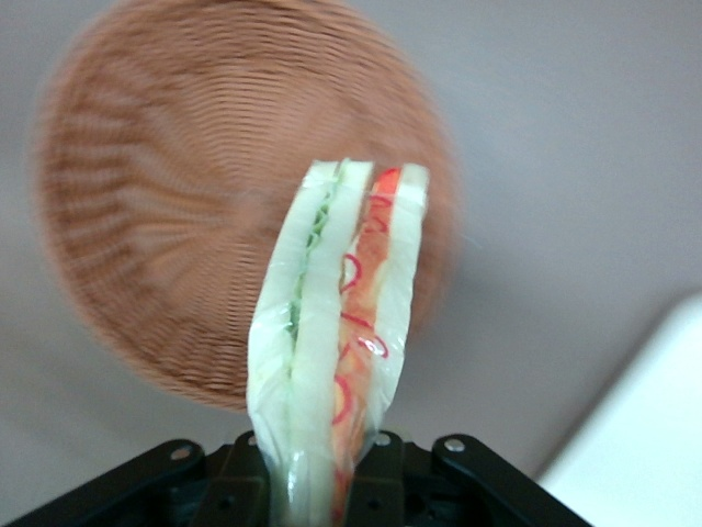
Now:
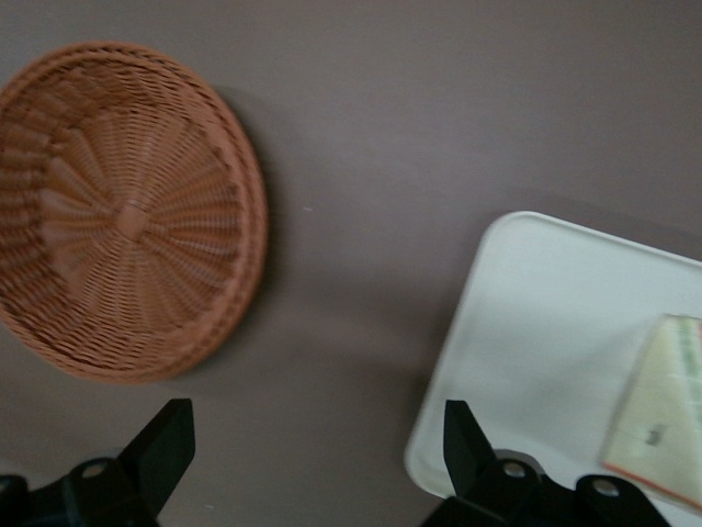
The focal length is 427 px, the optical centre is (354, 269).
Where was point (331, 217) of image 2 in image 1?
[500, 254]
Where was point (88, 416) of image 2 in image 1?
[150, 414]
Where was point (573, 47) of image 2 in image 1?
out of view
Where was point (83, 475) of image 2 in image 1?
on the gripper
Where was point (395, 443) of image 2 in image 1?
hidden
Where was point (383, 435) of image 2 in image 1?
hidden
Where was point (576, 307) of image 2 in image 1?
out of view
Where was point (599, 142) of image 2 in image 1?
out of view
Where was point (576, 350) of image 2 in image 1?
out of view
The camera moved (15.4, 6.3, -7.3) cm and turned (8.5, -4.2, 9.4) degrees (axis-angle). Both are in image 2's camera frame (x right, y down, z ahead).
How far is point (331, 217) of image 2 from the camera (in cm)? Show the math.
Match in image 1: (500, 254)
Lens distortion: small
Corrected for the turn = (500, 254) rotated by (-8.5, 4.2, -9.4) degrees = (537, 291)
Shift in x = 537 − 331 = 206 px
Pixels from centre = 537 − 354 = 183 px
Depth = (focal length × move right − pixels from centre × move ahead) ÷ shift = (427 × 15.4 − 183 × (-7.3)) ÷ 206 = (6575.8 − (-1335.9)) ÷ 206 = 7911.7 ÷ 206 = 38.4 cm
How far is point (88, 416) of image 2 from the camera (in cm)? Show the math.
Match in image 1: (150, 414)
Lens distortion: small
Corrected for the turn = (150, 414) rotated by (-8.5, 4.2, -9.4) degrees = (207, 514)
Shift in x = 207 − 88 = 119 px
Pixels from centre = 207 − 354 = -147 px
Depth = (focal length × move right − pixels from centre × move ahead) ÷ shift = (427 × 15.4 − (-147) × (-7.3)) ÷ 119 = (6575.8 − 1073.1) ÷ 119 = 5502.7 ÷ 119 = 46.2 cm
